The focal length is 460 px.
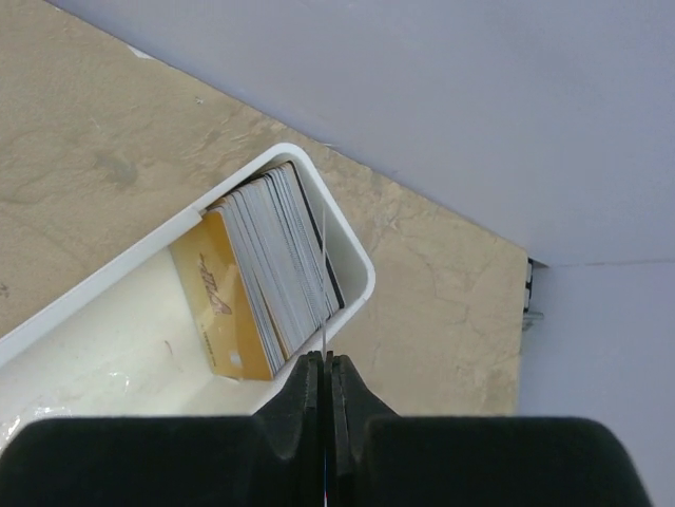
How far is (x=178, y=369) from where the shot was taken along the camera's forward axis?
0.812 ft

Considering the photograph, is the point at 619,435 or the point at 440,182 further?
the point at 619,435

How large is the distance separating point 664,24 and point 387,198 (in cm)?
21.0

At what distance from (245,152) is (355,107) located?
0.247ft

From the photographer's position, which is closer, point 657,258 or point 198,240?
point 198,240

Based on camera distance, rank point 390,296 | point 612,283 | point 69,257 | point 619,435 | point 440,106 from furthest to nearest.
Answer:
point 612,283 > point 619,435 > point 390,296 > point 440,106 > point 69,257

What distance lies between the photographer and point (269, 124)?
1.000 feet

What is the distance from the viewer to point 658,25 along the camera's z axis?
0.19 meters

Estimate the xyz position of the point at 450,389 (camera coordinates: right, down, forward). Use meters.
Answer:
(0.099, 0.119, 0.402)

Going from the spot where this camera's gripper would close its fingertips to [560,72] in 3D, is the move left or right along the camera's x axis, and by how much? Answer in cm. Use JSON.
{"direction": "right", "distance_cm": 11.2}

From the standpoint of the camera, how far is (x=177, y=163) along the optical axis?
0.26 m

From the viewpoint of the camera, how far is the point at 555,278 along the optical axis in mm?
537

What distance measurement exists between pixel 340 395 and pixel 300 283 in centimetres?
14.4

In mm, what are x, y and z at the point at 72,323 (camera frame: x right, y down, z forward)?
(-129, 34, 218)

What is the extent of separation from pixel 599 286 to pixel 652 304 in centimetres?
5.4

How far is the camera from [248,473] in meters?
0.03

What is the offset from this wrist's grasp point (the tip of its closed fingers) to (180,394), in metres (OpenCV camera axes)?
(-0.081, 0.039, 0.101)

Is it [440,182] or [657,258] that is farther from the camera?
[657,258]

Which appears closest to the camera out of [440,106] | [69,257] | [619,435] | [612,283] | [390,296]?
[69,257]

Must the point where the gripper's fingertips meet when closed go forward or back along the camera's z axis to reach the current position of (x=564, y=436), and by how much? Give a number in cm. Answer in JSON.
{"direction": "back", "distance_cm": 11.2}

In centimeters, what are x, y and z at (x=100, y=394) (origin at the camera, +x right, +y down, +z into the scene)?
(-11.8, 7.0, 22.3)

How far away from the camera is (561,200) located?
363mm

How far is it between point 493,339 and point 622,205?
0.17 m

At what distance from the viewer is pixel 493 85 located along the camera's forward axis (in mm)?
239

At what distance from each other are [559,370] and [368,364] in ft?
0.88

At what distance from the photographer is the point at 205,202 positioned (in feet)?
0.73

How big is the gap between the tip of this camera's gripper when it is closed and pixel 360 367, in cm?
20.0
